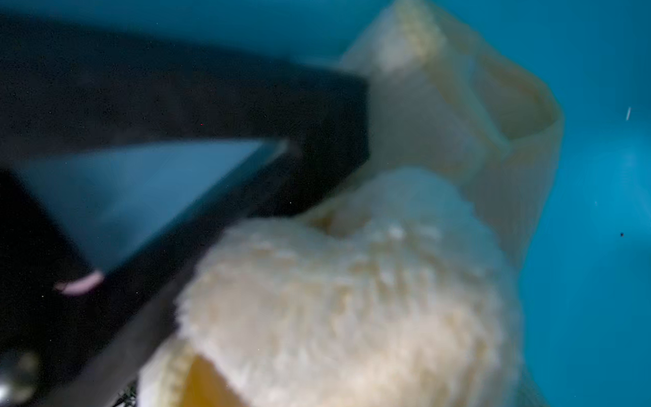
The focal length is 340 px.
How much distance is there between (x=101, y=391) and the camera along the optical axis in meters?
0.067

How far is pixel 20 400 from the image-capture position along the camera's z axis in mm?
59

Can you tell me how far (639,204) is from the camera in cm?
15.9

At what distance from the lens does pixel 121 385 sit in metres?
0.069

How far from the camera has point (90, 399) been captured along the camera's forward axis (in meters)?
0.066
